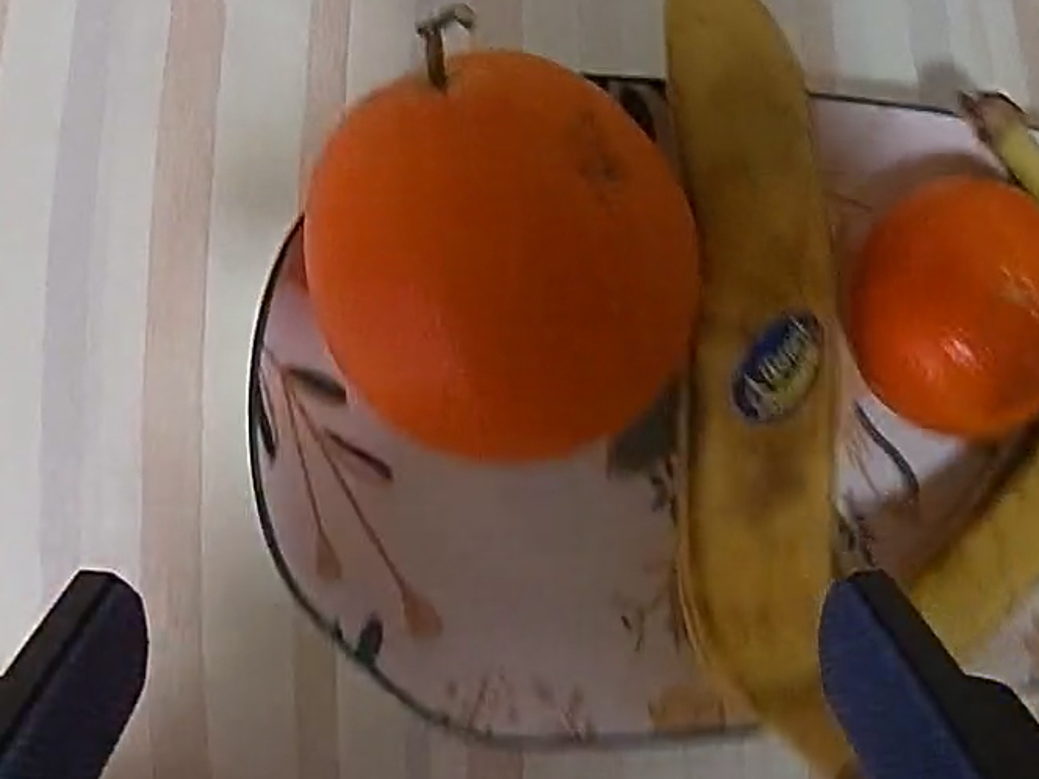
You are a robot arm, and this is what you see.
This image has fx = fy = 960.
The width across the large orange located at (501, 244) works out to 80 millimetres.
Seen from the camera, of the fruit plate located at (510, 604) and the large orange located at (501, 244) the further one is the fruit plate.
